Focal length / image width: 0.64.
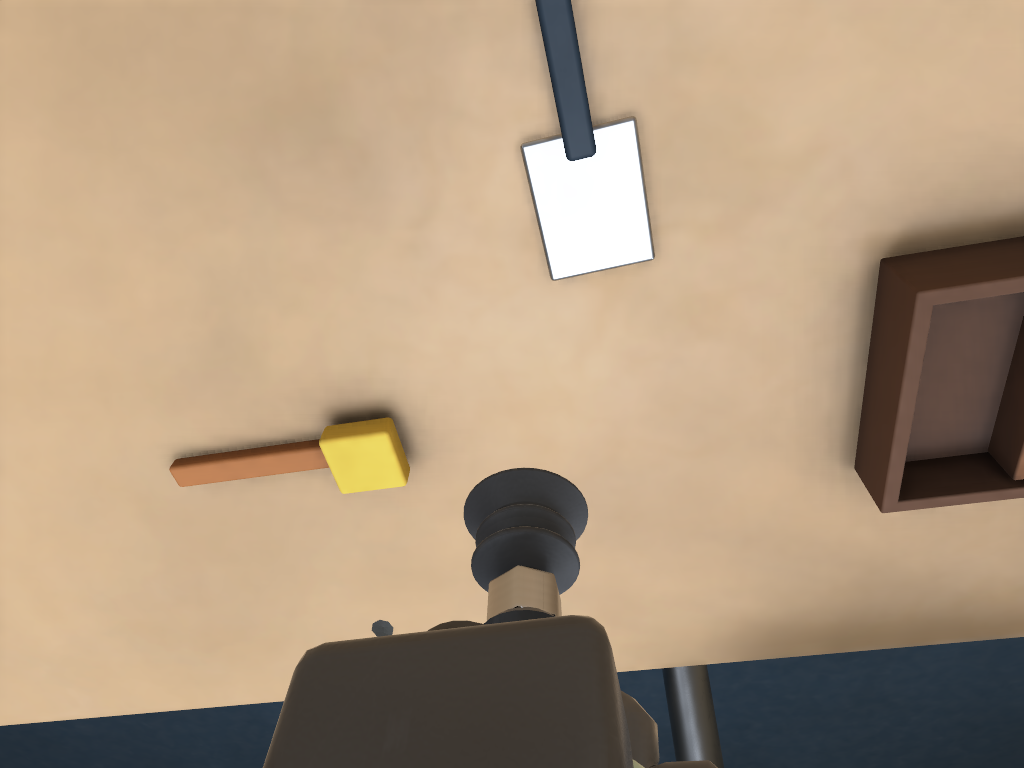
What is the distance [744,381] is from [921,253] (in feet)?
0.247

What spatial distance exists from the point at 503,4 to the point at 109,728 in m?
2.398

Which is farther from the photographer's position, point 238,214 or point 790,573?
point 790,573

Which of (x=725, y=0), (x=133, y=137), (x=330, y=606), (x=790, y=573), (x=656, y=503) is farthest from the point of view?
(x=330, y=606)

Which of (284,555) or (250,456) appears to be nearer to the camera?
(250,456)

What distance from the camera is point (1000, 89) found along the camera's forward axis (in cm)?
20.4

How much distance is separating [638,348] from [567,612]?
16.4 cm

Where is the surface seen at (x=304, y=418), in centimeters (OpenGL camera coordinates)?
(-8.8, -1.5, -28.2)

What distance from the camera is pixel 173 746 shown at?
200.0cm

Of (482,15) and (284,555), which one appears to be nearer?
(482,15)

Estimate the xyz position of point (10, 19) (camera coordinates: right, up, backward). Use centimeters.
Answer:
(-15.1, 11.0, -20.0)

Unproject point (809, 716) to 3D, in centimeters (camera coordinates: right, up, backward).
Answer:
(81.9, -91.5, -182.5)

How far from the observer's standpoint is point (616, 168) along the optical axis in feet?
0.713

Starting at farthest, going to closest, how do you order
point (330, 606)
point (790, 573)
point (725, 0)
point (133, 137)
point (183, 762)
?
point (183, 762) → point (330, 606) → point (790, 573) → point (133, 137) → point (725, 0)

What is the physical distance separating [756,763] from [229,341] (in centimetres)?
222.1

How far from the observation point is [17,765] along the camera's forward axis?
6.853ft

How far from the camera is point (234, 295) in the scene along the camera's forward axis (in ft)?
0.821

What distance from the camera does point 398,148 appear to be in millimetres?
218

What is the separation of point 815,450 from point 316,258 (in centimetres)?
21.9

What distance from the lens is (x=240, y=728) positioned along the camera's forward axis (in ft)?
6.342

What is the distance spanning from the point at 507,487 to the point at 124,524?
275mm

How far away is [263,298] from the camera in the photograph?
25.1 cm

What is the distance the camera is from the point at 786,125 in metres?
0.211
